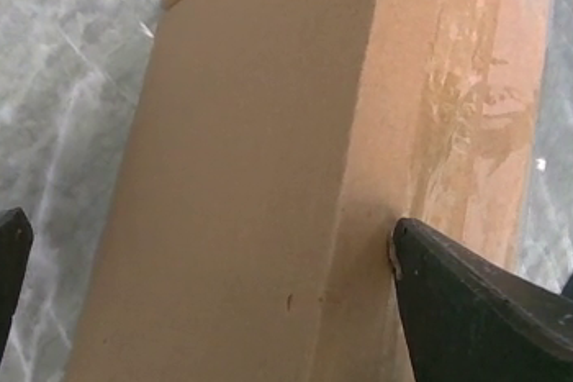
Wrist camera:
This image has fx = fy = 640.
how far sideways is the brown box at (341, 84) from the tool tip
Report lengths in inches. 1.3 in right
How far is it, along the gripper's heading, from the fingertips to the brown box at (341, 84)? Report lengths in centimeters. 3.3 cm
